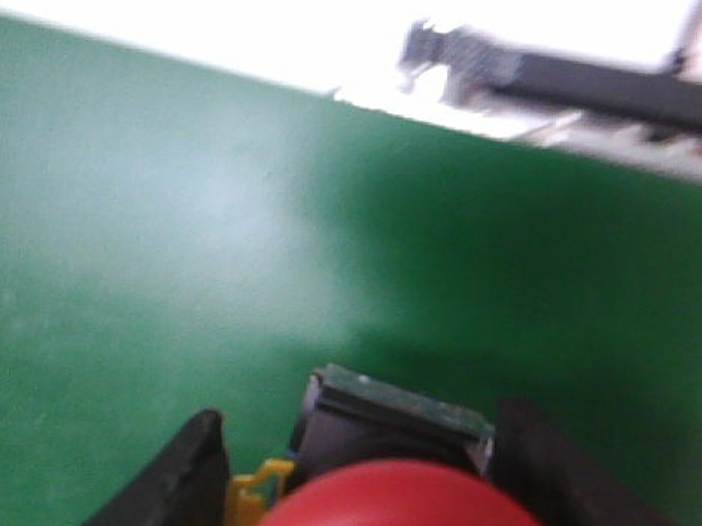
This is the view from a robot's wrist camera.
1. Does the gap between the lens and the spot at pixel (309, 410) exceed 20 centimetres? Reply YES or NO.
NO
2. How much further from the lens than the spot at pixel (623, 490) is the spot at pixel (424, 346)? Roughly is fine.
9 centimetres
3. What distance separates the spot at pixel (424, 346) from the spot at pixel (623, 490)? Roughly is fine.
9 centimetres
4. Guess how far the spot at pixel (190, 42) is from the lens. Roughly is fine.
24 centimetres
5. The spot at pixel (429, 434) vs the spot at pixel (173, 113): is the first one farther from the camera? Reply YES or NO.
NO
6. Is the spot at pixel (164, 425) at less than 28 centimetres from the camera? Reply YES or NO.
YES
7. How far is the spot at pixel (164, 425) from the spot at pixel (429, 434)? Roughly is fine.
9 centimetres
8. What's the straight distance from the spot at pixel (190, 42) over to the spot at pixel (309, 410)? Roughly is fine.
16 centimetres
